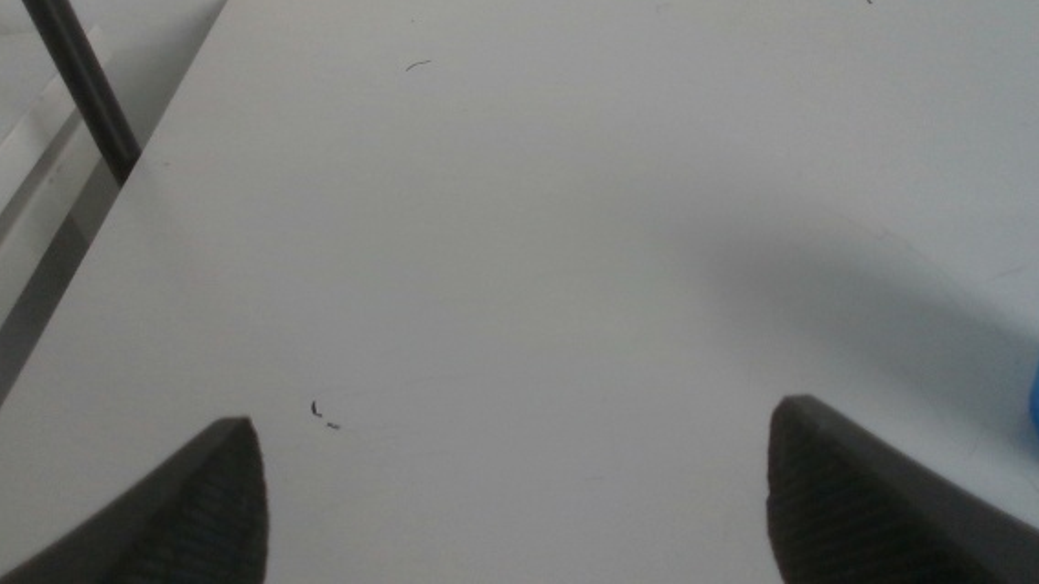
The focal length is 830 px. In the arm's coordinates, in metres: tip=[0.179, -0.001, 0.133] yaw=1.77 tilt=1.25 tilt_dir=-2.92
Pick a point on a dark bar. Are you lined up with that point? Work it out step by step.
Dark bar: at (70, 44)
Where the gripper would land if lowered straight down: below the picture
Offset right in the picture ≈ -0.217 m
Offset up in the picture ≈ 0.309 m
Picture right, in the arm's axes = (cos(yaw), sin(yaw)) = (cos(1.77), sin(1.77)) = (-0.198, 0.980)
Picture up, in the arm's axes = (-sin(yaw), cos(yaw)) = (-0.980, -0.198)
Move = offset right × picture right + offset up × picture up = -0.217 × (-0.198, 0.980) + 0.309 × (-0.980, -0.198) = (-0.260, -0.274) m
Goal = tip + move = (0.179, -0.001) + (-0.260, -0.274) = (-0.081, -0.275) m
Distance to move = √((-0.260)² + (-0.274)²) = 0.378 m
Lined up (within 0.02 m)? 0.378 ≥ 0.02, so no
